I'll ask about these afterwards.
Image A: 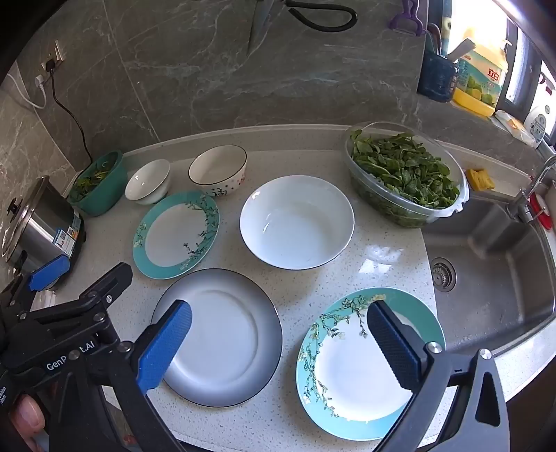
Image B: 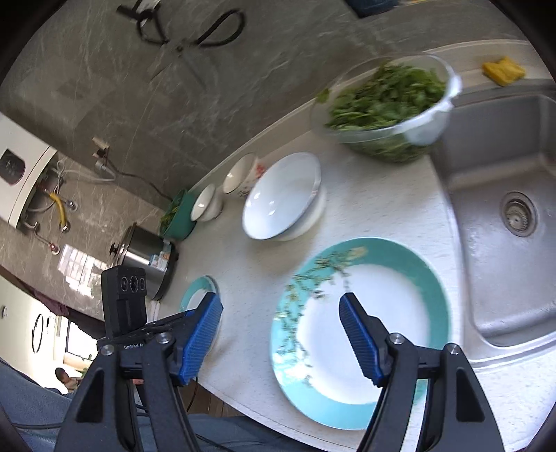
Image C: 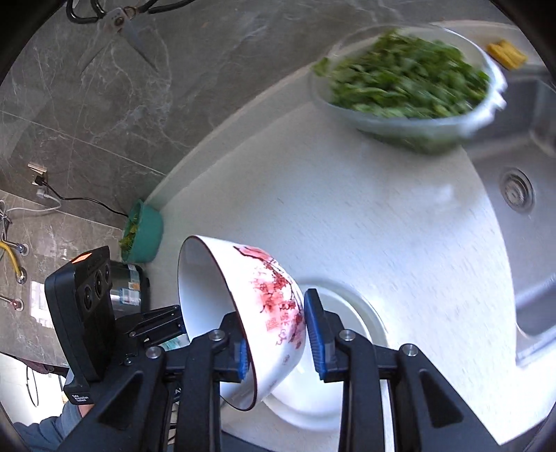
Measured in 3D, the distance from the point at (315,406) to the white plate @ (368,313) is 5.3 inches.
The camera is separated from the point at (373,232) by 8.8 inches.
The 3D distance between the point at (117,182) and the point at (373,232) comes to 22.6 inches.
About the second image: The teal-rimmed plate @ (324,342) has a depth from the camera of 8.6 inches.
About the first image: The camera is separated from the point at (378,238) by 12.6 inches.
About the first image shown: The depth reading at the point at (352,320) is 10.0 inches.
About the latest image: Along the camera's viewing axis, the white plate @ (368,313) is 8.0 inches out.
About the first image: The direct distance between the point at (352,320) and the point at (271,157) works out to 14.5 inches.
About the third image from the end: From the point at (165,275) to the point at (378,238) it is 14.1 inches.
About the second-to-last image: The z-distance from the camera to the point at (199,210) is 23.7 inches.
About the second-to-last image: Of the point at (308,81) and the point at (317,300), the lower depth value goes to the point at (317,300).
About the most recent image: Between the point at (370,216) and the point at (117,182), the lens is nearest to the point at (370,216).
